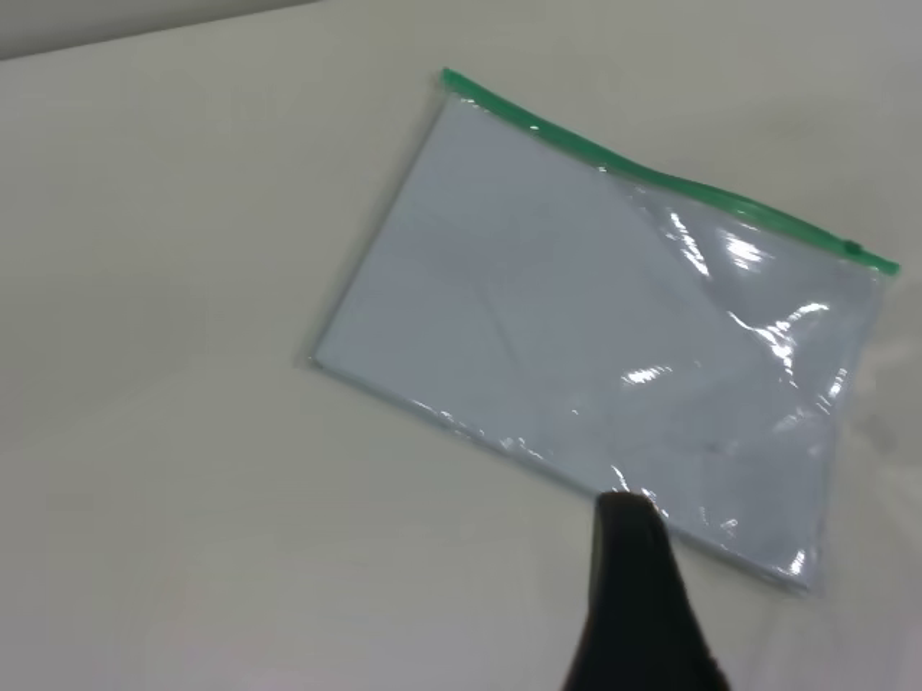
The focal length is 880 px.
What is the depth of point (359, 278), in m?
0.512
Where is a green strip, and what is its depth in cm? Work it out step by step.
Position in the image: (738, 205)
Edge pixels: (443, 84), (894, 276)
Apparent size = √((894 − 443)² + (276 − 84)²) = 490 px
Physical size ≈ 33.7 cm
Depth = focal length × physical size ÷ apparent size = 880 × 33.7 ÷ 490 = 60.5 cm
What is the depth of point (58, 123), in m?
0.502
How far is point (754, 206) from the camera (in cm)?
61.6
